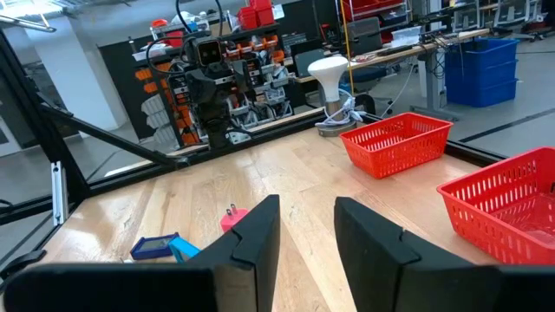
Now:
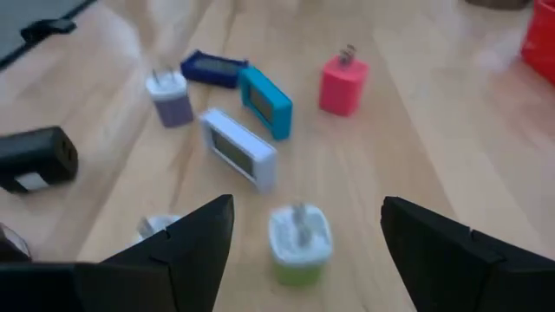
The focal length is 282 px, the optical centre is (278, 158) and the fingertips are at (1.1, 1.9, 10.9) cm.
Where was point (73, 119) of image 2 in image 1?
out of view
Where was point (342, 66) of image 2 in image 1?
[231, 216]
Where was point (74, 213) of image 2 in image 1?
out of view
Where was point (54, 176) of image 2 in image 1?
out of view
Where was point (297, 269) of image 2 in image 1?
out of view
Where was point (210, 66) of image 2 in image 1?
[152, 246]
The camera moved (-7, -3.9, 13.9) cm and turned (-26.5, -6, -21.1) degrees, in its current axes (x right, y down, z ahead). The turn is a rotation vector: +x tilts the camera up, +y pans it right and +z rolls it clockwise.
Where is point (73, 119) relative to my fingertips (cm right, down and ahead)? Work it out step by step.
In image 1: out of view, so can't triangulate
Depth by eye: about 24.9 cm
Right of the camera: about -18.3 cm
Down from the camera: about -3.5 cm
Offset = (right, down, depth) - fingertips = (-18.3, -3.5, 24.9) - (1.1, 1.9, 10.9) = (-19.4, -5.4, 14.0) cm
If I closed now, would that point be between the fingertips? no
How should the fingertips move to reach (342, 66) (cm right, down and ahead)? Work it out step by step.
In image 1: (231, 216)
Lens distortion: small
Without the rotation = (231, 216) rotated by (26.5, 6, 21.1) degrees = (267, 70)
Disparity in x = 267 - 342 = -75 px
Pixels from centre = 267 - 278 = -11 px
Depth = (focal length * move right - pixels from centre * move ahead) / disparity = (282 * (-7) - (-11) * 13.9) / (-75) = (-1974 - (-152.9)) / (-75) = -1821.1 / (-75) = 24.3 cm
Right of the camera = (x - centre x) * depth / focal length = (342 - 278) * 24.3 / 282 = 5.5 cm
Down from the camera = (y - centre y) * depth / focal length = (66 - 158) * 24.3 / 282 = -7.9 cm
Offset = (right, down, depth) - fingertips = (5.5, -7.9, 24.3) - (1.1, 1.9, 10.9) = (4.4, -9.8, 13.4) cm
If I closed now, would that point be between the fingertips? no
